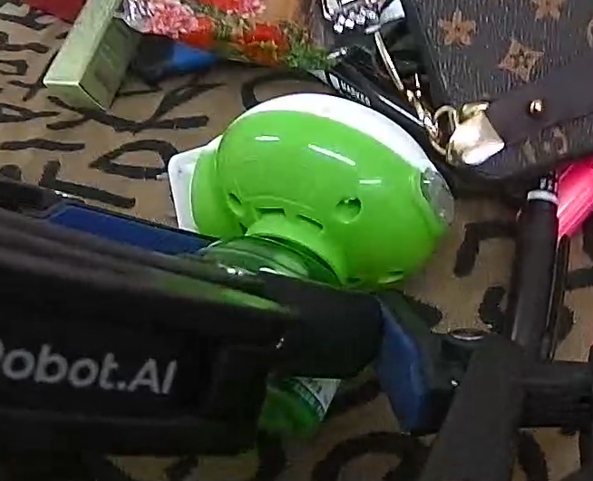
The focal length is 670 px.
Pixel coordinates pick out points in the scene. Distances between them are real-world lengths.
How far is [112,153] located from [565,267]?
172 mm

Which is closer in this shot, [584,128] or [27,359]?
[27,359]

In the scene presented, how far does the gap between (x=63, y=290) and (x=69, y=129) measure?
0.222 m

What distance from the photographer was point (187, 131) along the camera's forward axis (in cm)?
25.8

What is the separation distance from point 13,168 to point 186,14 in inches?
3.75

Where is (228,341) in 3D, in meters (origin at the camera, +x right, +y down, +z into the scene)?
(-0.008, 0.013, 0.082)

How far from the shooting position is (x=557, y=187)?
0.591 feet

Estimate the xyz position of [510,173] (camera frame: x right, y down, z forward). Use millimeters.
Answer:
(57, -17, 174)

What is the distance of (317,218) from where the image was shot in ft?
0.482

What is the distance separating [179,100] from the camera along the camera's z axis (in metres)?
0.270

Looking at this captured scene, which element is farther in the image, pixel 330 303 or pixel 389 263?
pixel 389 263

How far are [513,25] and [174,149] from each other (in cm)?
13.5

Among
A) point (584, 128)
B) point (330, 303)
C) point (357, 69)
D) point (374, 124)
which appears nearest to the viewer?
point (330, 303)

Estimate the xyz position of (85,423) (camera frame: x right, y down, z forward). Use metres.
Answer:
(-0.024, 0.022, 0.074)

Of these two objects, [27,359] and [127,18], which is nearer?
[27,359]

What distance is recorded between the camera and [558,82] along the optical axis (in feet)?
0.550

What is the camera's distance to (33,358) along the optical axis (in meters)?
0.067

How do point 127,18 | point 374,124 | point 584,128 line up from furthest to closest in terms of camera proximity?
1. point 127,18
2. point 584,128
3. point 374,124

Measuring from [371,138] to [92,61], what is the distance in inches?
6.43

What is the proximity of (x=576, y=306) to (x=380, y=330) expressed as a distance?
79 millimetres

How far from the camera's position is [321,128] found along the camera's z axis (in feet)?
0.481

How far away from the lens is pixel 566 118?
16.9 centimetres

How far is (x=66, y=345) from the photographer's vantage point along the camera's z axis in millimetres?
70
